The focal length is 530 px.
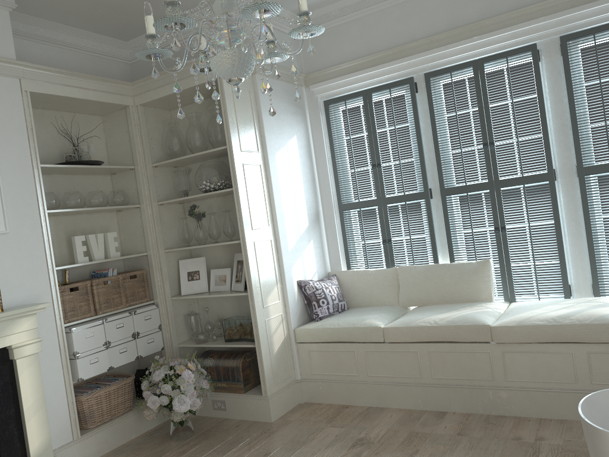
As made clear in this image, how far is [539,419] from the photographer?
3.40m

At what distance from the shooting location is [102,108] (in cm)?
436

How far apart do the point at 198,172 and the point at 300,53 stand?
1.61 metres

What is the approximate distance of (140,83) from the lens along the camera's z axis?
4369 millimetres

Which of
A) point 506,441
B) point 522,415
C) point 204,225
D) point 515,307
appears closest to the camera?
point 506,441

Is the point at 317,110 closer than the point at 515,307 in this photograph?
No

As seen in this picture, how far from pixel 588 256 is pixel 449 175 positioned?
3.92 feet

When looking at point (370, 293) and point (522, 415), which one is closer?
point (522, 415)

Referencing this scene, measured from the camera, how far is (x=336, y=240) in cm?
493

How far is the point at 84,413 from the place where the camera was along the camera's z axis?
3.79m

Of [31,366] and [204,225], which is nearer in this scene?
[31,366]

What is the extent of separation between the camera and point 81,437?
3.69 meters

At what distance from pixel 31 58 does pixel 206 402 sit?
10.0 ft

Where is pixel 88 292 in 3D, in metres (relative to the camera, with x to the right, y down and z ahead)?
(-1.62, 0.48, 3.96)

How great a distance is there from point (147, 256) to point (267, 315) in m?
1.20

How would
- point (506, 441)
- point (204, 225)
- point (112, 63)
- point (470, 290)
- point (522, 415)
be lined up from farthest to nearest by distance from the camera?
point (112, 63) > point (204, 225) > point (470, 290) > point (522, 415) > point (506, 441)

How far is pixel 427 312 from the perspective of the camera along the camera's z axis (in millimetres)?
4048

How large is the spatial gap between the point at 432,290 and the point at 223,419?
1974 millimetres

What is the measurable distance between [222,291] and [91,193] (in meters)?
1.30

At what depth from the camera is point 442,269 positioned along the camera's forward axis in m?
4.32

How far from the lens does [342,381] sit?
414 cm

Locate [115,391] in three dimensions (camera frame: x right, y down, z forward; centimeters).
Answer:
(-143, 123, 398)

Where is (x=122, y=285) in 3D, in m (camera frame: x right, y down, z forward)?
(-1.45, 0.45, 4.20)
